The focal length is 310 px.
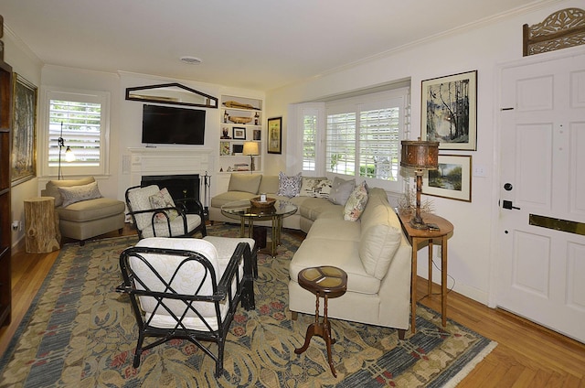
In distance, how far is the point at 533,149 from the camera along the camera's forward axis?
2.74 metres

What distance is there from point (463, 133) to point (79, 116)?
5.91 metres

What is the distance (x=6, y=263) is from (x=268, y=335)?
2.17 meters

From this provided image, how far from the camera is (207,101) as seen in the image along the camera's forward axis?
6551mm

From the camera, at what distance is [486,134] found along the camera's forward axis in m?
3.05

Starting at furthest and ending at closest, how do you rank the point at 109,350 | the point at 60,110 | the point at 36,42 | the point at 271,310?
the point at 60,110 > the point at 36,42 > the point at 271,310 > the point at 109,350

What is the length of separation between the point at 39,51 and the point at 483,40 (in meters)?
5.70

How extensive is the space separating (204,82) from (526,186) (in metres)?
5.72

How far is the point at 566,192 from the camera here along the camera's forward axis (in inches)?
101

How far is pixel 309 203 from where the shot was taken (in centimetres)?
527

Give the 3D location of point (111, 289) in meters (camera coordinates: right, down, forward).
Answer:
(-1.85, 0.98, 3.22)

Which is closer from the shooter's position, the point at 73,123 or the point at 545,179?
the point at 545,179

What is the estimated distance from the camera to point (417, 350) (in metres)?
2.33

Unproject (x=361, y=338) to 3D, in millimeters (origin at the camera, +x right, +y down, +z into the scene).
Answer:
(546, 1139, 2479)

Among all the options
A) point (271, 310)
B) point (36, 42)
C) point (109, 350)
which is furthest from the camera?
point (36, 42)

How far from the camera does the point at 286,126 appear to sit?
21.8 feet

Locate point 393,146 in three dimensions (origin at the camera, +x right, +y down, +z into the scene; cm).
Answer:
(157, -73, 486)

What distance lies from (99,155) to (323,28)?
4535 mm

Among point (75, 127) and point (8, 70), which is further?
point (75, 127)

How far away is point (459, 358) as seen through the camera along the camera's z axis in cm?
226

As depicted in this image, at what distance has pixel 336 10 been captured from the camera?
9.74 ft

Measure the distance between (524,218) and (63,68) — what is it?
22.3 ft

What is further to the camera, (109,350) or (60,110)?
(60,110)
